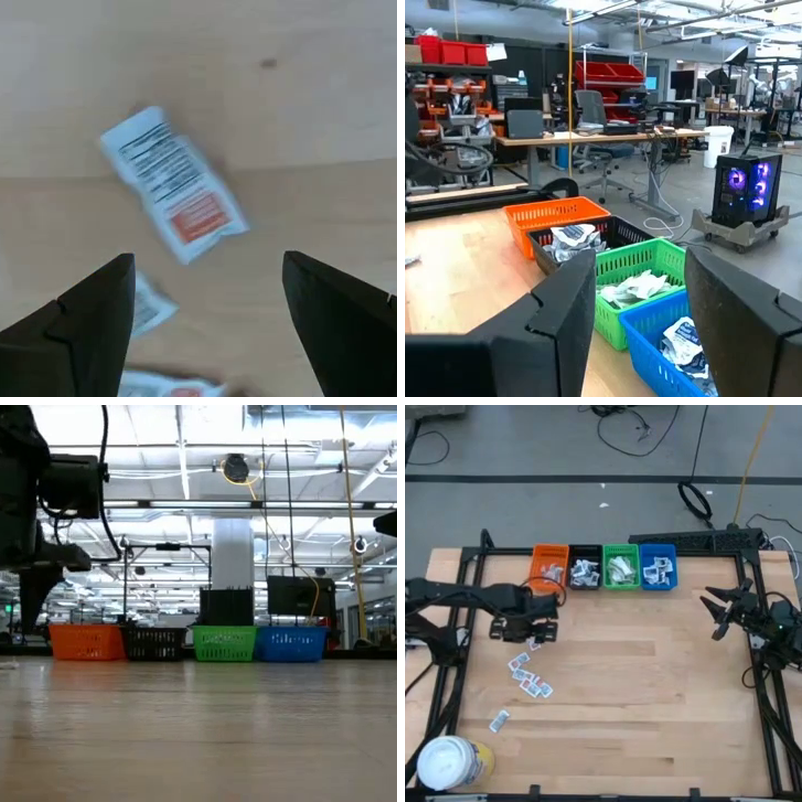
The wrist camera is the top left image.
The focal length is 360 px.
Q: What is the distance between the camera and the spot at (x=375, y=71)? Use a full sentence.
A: The camera is separated from the spot at (x=375, y=71) by 0.127m.
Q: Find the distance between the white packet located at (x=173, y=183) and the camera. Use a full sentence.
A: From the lens, the white packet located at (x=173, y=183) is about 0.132m away.
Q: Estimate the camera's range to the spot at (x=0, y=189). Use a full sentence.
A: The distance between the lens and the spot at (x=0, y=189) is 0.128m.
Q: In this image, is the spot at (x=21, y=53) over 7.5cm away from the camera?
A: Yes.
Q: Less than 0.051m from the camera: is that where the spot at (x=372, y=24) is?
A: No.
